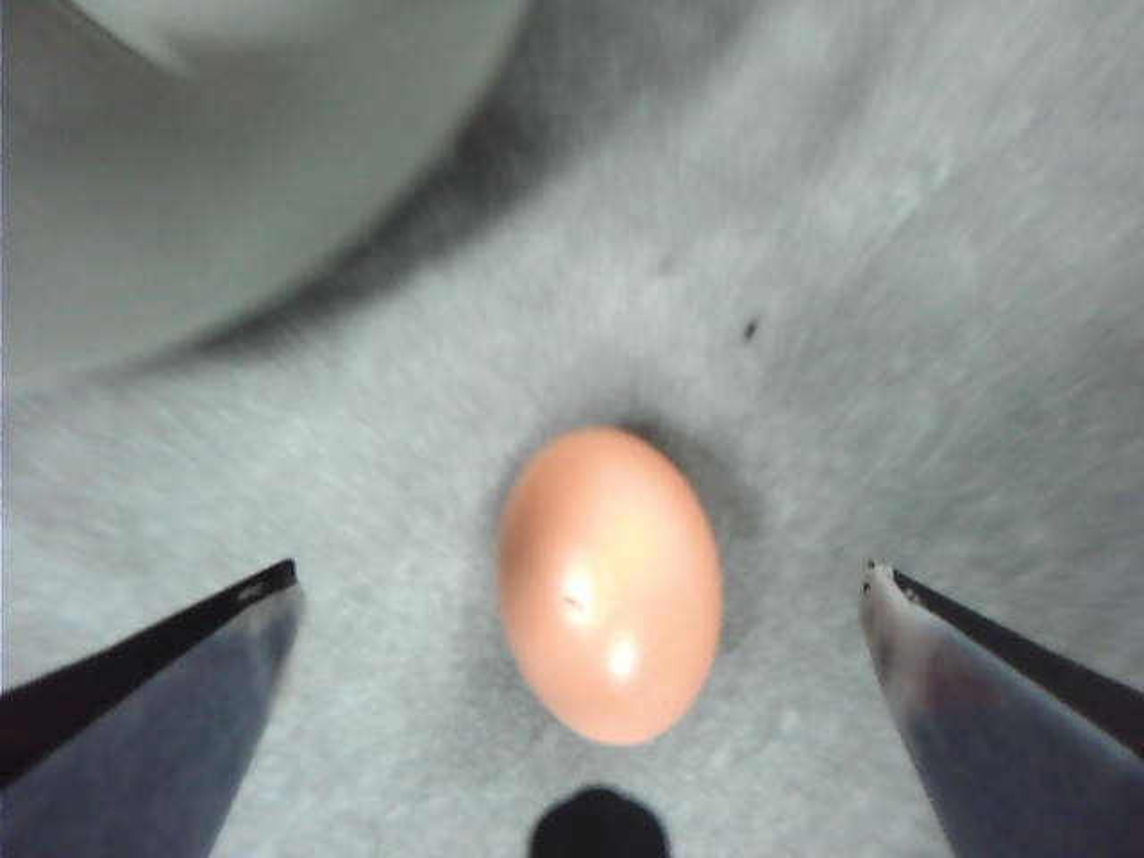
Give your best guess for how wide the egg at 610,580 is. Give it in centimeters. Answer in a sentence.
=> A gripper closing on the egg at 610,580 needs an opening of about 4.4 centimeters.
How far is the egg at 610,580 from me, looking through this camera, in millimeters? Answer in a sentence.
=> The estimated depth of the egg at 610,580 from the camera is 149 millimeters.
